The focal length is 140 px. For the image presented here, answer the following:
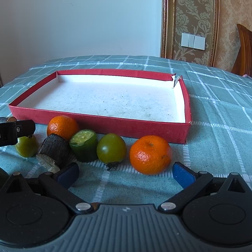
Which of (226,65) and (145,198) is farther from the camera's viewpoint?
(226,65)

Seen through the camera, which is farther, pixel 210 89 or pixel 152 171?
pixel 210 89

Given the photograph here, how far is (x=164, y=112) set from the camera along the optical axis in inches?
9.53

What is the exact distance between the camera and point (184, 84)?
0.867 ft

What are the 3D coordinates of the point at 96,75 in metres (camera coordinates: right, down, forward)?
(-0.073, -0.126, 0.341)

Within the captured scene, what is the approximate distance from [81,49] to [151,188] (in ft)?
2.949

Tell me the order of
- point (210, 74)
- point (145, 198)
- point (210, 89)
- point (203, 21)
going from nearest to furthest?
point (145, 198), point (210, 89), point (210, 74), point (203, 21)

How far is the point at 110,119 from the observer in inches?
6.88

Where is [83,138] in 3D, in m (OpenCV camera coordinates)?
(-0.046, 0.014, 0.153)

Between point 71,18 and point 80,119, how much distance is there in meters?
0.847

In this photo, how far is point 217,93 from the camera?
321 mm

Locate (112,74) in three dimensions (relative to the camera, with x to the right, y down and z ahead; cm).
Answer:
(-3.2, -12.4, 33.4)

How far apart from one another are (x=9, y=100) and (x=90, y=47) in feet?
2.080

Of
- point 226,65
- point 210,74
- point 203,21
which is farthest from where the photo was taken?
point 226,65

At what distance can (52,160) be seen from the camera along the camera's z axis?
5.20 inches

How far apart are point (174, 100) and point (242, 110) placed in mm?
183

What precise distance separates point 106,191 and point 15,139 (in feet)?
0.324

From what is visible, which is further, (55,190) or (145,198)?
(145,198)

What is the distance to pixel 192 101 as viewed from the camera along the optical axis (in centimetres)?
27.9

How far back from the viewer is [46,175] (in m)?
0.080

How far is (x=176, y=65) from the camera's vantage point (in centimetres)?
51.6

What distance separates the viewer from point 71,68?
0.490 m

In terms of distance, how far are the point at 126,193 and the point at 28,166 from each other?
12.9 centimetres
